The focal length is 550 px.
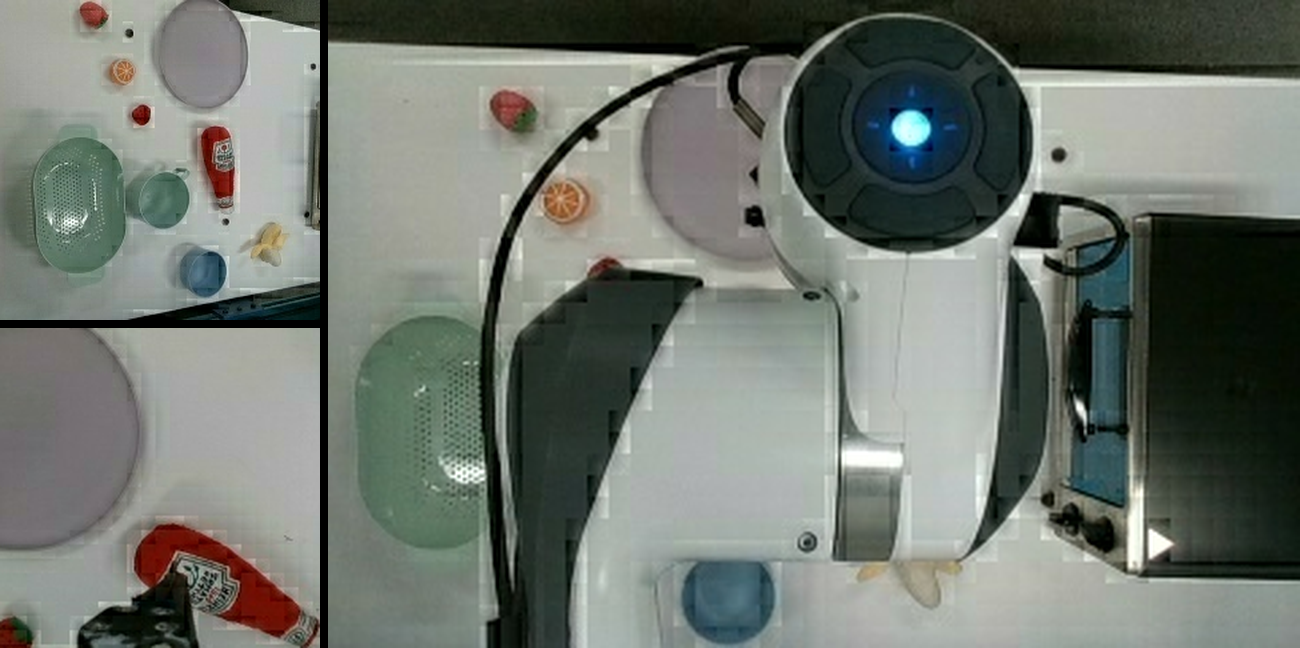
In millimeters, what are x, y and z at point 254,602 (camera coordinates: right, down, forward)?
(91, 110, 528)

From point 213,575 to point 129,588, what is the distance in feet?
0.290

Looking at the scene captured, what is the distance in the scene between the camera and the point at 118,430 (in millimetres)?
555

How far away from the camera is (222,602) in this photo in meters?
0.523

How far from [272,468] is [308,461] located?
0.037 meters

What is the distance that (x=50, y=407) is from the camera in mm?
540

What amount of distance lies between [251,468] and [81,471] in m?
0.172

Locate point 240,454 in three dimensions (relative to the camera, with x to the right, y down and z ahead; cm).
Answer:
(8.2, -3.4, 56.0)

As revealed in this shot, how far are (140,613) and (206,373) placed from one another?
1.496 feet

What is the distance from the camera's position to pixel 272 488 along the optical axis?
56.1cm

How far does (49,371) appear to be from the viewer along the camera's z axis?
0.532 m

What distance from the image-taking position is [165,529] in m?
0.540

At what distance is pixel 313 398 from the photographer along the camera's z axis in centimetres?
56.6

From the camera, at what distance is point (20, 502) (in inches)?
21.64

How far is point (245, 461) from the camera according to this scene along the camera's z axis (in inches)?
22.07

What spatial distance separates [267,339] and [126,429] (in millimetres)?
170

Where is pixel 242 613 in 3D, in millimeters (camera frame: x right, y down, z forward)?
(78, 120, 525)

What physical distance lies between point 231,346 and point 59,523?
0.816 ft
